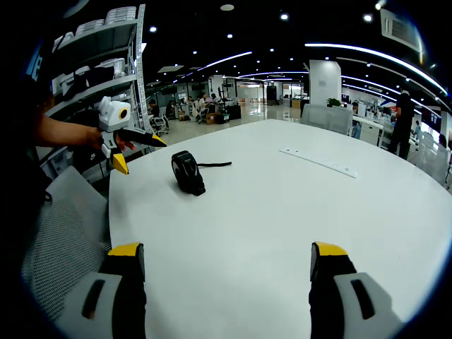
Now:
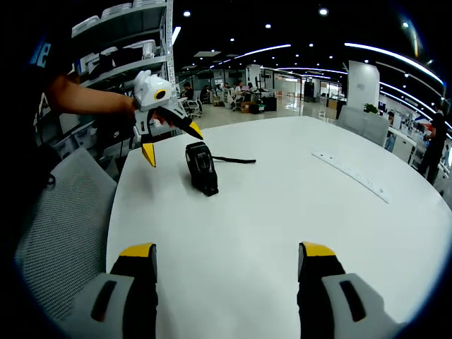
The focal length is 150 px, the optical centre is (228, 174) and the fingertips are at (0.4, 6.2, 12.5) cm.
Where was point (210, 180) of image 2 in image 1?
[197, 182]
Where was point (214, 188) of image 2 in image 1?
[201, 187]
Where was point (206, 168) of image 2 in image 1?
[193, 171]
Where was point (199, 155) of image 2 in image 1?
[186, 161]
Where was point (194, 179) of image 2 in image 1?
[181, 183]
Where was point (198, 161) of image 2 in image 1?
[186, 166]
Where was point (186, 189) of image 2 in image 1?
[176, 193]
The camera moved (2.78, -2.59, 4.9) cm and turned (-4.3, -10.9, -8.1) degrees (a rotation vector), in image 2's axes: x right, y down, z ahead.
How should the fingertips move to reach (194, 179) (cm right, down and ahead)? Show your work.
Match in image 1: (181, 183)
Lens distortion: too large to triangulate
Estimated depth ≈ 30.5 cm
Right of the camera ≈ -7.1 cm
Down from the camera ≈ 1.0 cm
From the fingertips = (right, down, depth) - fingertips = (-7.1, 1.0, 30.5) - (0.4, 6.2, 12.5) = (-7.5, -5.2, 18.0) cm
If I closed now, would that point be between the fingertips? no
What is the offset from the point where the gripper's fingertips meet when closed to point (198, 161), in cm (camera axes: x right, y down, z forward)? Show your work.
Match in image 1: (186, 166)
Lens distortion: too large to triangulate
Estimated depth ≈ 27.5 cm
Right of the camera = (x - centre x) * depth / focal length = (198 - 228) * 27.5 / 150 = -5.5 cm
Down from the camera = (y - centre y) * depth / focal length = (161 - 174) * 27.5 / 150 = -2.4 cm
From the fingertips = (right, down, depth) - fingertips = (-5.5, -2.4, 27.5) - (0.4, 6.2, 12.5) = (-5.9, -8.6, 15.0) cm
If I closed now, would that point be between the fingertips? no
